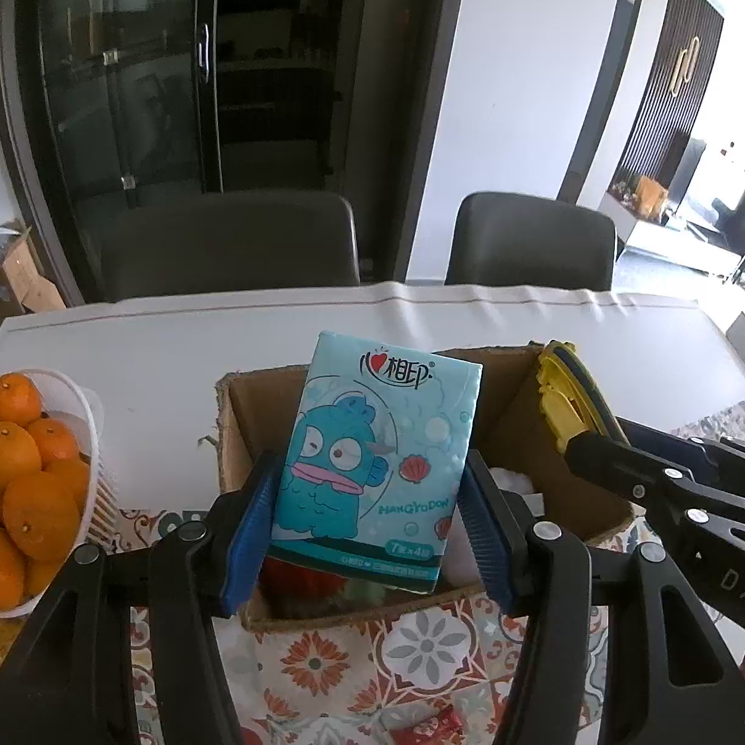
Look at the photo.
Is the teal tissue pack narrow enough for fingers limited to a 0.08 meters opening? (yes/no)

Yes

which direction does the cardboard box near (257, 404) need to be dragged to reach the teal tissue pack, right or left?

right

Is the teal tissue pack positioned nearer to the camera than the cardboard box near (257, 404), or farther away from it? Answer with closer or farther.

closer

